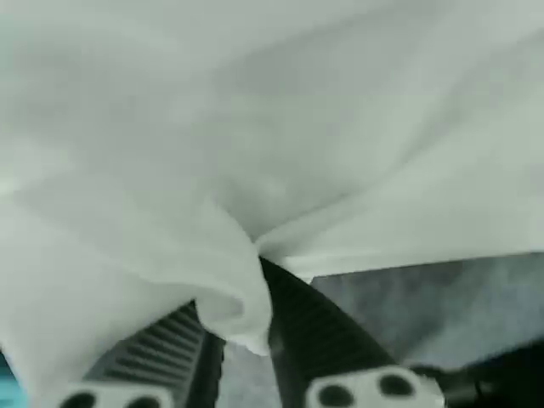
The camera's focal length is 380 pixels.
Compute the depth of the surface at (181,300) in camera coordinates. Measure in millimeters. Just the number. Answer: 128
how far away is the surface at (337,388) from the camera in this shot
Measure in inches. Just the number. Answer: 3.4
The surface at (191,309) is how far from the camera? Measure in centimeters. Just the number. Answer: 12.1
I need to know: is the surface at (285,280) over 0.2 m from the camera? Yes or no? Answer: no
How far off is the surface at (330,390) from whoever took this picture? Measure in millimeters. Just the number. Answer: 85
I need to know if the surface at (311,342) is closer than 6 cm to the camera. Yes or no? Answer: no
